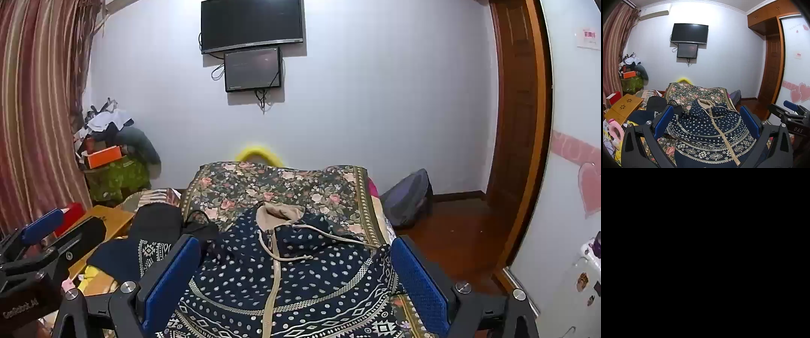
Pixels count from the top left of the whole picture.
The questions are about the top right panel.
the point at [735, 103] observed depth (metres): 1.62
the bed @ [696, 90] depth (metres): 0.95
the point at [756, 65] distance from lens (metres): 1.87
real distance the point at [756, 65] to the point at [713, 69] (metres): 1.28
